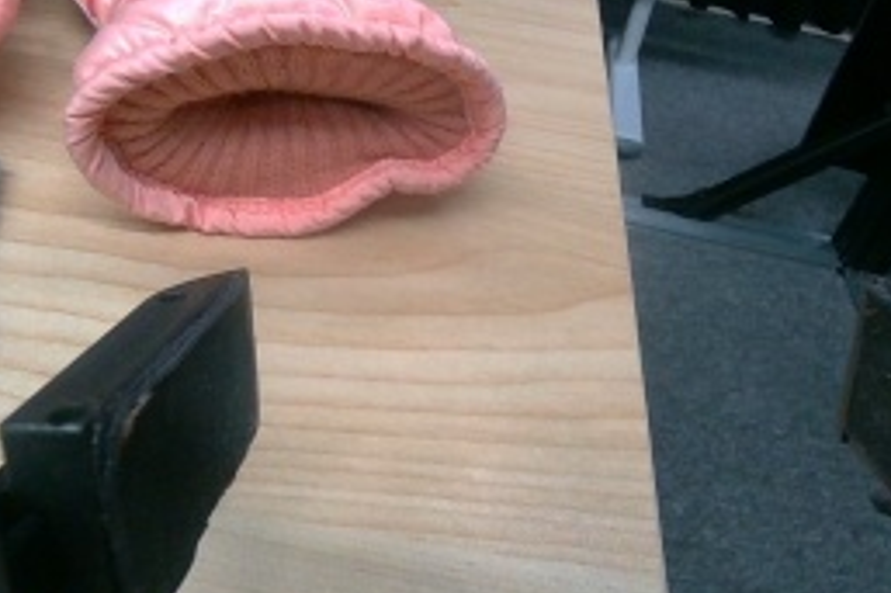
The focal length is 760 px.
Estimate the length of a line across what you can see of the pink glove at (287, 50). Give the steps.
True size ≈ 7.9 cm
Edge pixels: (76, 63), (457, 40)
Apparent size = √((457 - 76)² + (63 - 40)²) = 382 px
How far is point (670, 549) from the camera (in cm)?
83.3
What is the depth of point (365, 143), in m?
0.182
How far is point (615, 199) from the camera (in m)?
0.223
